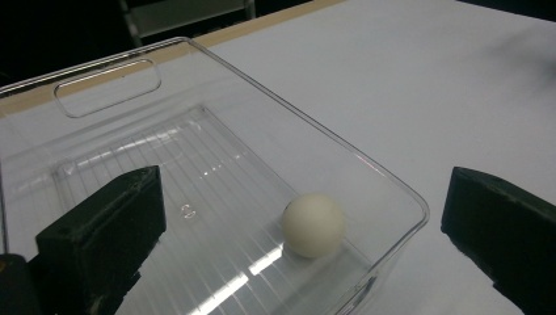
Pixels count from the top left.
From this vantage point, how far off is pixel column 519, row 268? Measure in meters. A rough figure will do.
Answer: 0.07 meters.
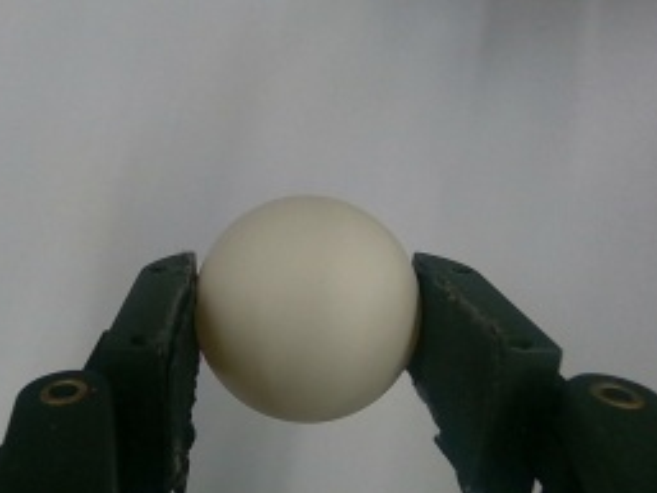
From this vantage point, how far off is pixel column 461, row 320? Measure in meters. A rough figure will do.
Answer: 0.08 meters.
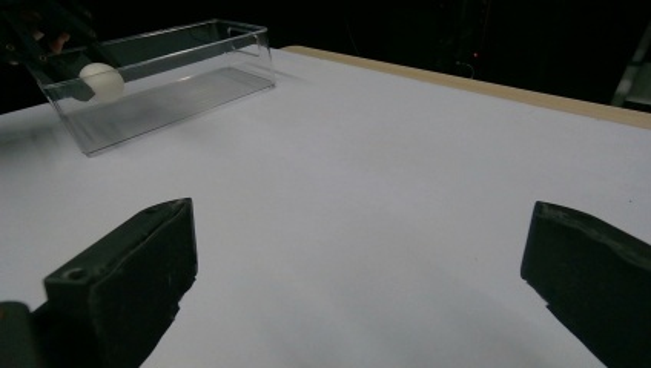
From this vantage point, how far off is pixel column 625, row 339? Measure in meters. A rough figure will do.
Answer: 0.06 meters.
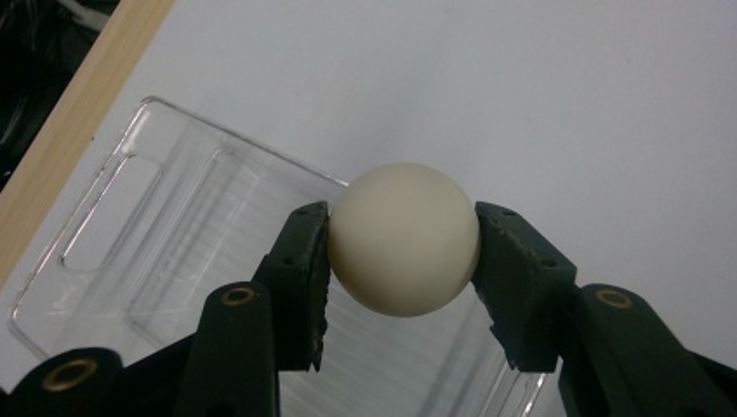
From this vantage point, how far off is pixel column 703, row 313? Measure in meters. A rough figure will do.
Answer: 0.21 meters.
